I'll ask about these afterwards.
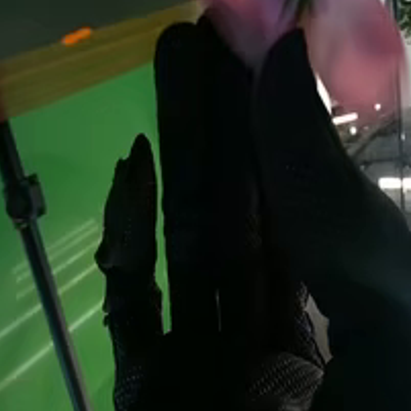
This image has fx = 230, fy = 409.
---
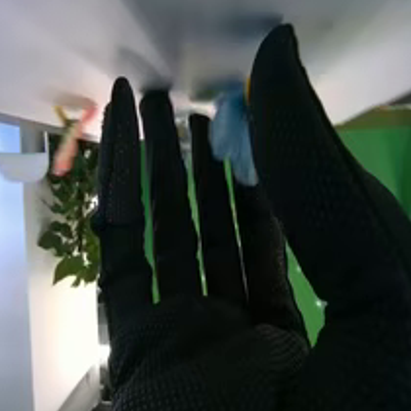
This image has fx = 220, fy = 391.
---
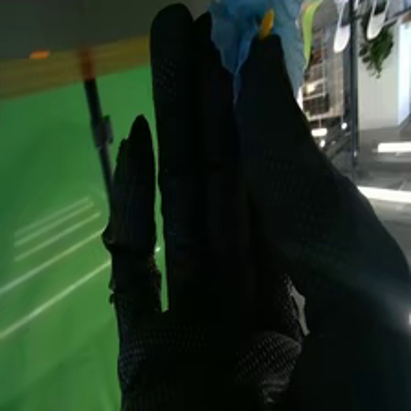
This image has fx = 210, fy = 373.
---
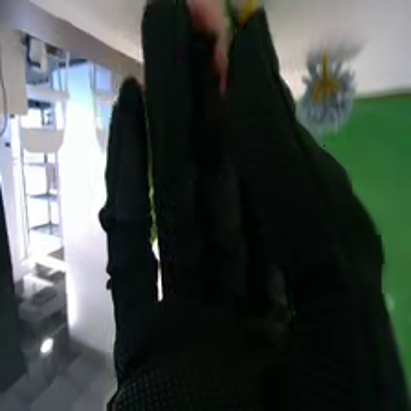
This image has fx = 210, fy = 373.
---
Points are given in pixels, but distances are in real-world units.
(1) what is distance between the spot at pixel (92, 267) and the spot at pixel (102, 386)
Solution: 35.7 in
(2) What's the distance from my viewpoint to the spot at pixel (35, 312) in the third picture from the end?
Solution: 97.8 in
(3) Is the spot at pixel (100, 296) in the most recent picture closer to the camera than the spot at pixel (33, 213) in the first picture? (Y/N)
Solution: N
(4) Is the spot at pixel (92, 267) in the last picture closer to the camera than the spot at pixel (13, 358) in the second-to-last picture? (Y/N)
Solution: N
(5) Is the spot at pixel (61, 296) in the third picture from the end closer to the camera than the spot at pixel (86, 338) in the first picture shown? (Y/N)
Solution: N
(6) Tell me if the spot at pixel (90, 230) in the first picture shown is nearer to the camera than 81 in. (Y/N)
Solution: Y
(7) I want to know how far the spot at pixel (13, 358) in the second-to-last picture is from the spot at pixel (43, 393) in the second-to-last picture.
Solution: 6.8 in
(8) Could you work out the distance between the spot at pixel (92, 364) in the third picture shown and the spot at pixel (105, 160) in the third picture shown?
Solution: 42.7 in
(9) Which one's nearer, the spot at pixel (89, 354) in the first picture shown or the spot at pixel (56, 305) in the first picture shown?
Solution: the spot at pixel (56, 305) in the first picture shown
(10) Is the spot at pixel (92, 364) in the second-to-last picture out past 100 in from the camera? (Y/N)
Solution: N
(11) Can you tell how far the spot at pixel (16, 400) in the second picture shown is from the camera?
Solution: 95.9 in
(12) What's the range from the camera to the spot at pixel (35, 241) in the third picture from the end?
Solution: 98.8 in
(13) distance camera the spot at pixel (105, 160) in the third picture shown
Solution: 16.3 in
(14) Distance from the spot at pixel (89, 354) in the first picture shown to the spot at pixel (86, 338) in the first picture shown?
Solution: 1.8 in
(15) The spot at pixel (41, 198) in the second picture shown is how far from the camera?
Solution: 101.7 in
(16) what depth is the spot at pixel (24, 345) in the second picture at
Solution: 94.9 in
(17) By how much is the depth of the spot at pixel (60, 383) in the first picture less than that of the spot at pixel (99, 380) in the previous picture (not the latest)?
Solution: 6.8 in
